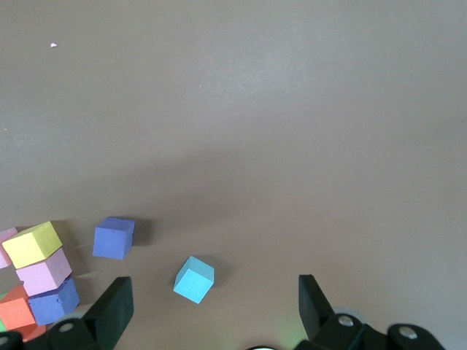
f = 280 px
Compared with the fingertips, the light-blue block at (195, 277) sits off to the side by 66 millimetres left.
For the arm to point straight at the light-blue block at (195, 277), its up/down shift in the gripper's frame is 189 millimetres down.
